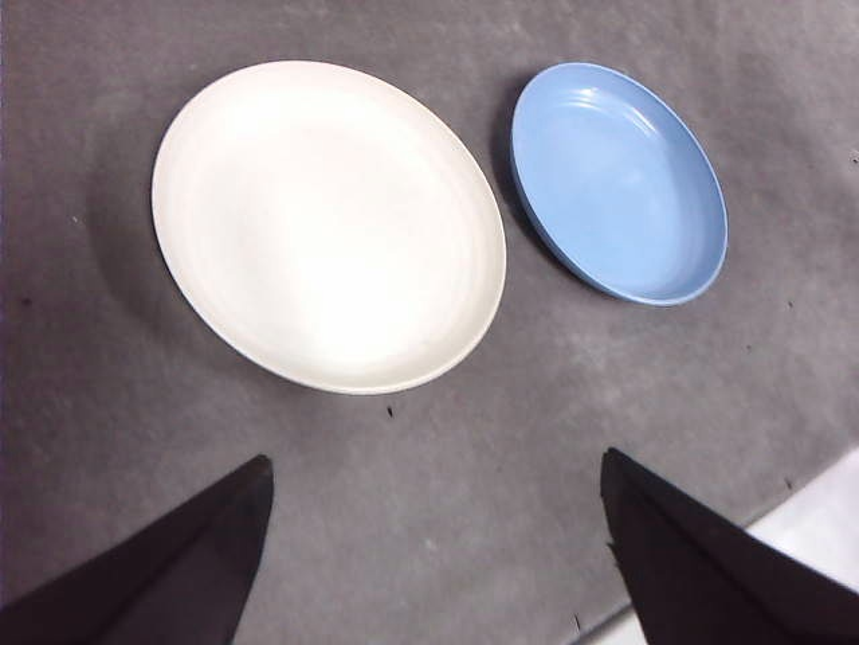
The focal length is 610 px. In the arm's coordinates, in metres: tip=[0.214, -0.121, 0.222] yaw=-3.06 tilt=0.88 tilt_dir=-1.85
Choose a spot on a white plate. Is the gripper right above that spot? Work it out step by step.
White plate: pixel (329, 229)
Spot straight below the gripper: (275, 558)
Error right in the image ≈ 0.009 m
Error up in the image ≈ 0.181 m
Image right, in the arm's axes = (cos(yaw), sin(yaw)) = (cos(-3.06), sin(-3.06)) = (-0.997, -0.082)
Image up, in the arm's axes = (-sin(yaw), cos(yaw)) = (0.082, -0.997)
Move = error right · image right + error up · image up = 0.009 · (-0.997, -0.082) + 0.181 · (0.082, -0.997) = (0.006, -0.181) m
New position = tip + move = (0.214, -0.121) + (0.006, -0.181) = (0.220, -0.302) m
Distance to move = √(0.006² + (-0.181)²) = 0.181 m
Lined up (within 0.02 m)? 0.181 ≥ 0.02, so no
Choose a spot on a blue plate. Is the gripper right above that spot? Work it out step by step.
Blue plate: pixel (615, 180)
Spot straight below the gripper: (275, 558)
Error right in the image ≈ 0.230 m
Error up in the image ≈ 0.285 m
Image right, in the arm's axes = (cos(yaw), sin(yaw)) = (cos(-3.06), sin(-3.06)) = (-0.997, -0.082)
Image up, in the arm's axes = (-sin(yaw), cos(yaw)) = (0.082, -0.997)
Move = error right · image right + error up · image up = 0.230 · (-0.997, -0.082) + 0.285 · (0.082, -0.997) = (-0.206, -0.303) m
New position = tip + move = (0.214, -0.121) + (-0.206, -0.303) = (0.008, -0.424) m
Distance to move = √((-0.206)² + (-0.303)²) = 0.366 m
Lined up (within 0.02 m)? 0.366 ≥ 0.02, so no
